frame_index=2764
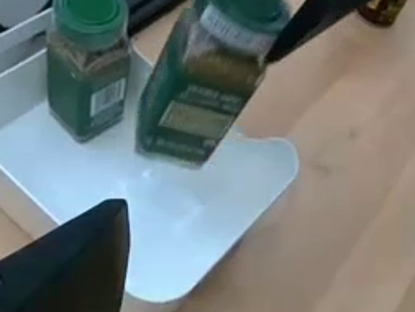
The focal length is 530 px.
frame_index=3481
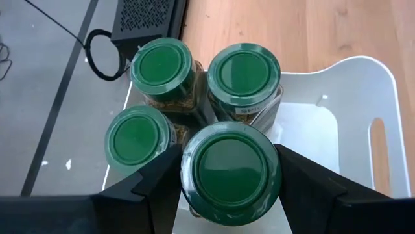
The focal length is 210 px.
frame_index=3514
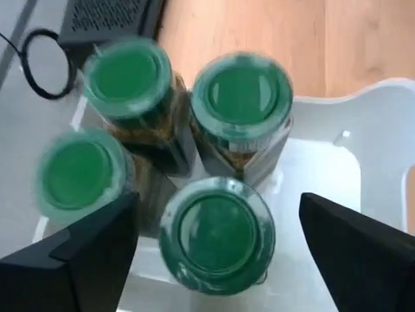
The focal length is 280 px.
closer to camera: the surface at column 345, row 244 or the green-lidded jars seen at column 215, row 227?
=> the surface at column 345, row 244
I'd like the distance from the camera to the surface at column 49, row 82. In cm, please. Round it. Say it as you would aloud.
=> one hundred twenty-eight centimetres
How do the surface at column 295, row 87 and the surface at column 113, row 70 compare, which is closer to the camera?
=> the surface at column 113, row 70
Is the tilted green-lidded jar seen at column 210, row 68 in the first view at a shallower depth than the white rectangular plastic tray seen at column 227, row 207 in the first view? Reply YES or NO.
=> YES
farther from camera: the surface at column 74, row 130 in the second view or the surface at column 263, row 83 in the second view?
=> the surface at column 74, row 130 in the second view
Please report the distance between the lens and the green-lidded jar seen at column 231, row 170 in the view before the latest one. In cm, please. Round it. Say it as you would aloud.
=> nine centimetres
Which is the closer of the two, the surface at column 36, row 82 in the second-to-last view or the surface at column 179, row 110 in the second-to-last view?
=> the surface at column 179, row 110 in the second-to-last view
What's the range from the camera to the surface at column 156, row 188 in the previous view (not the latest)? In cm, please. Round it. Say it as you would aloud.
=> six centimetres
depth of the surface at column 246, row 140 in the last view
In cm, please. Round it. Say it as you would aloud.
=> twelve centimetres
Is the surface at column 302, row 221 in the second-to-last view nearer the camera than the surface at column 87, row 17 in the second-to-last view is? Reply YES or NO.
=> YES
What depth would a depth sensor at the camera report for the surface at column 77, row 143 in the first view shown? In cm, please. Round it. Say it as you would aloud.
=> thirty-nine centimetres
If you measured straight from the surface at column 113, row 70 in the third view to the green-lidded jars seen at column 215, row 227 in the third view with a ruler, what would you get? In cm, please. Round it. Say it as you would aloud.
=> nine centimetres
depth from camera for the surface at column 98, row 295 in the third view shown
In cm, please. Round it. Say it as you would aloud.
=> seven centimetres
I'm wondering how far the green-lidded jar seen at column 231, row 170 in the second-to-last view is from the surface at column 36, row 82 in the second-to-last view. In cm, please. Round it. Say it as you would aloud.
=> one hundred eighty-six centimetres
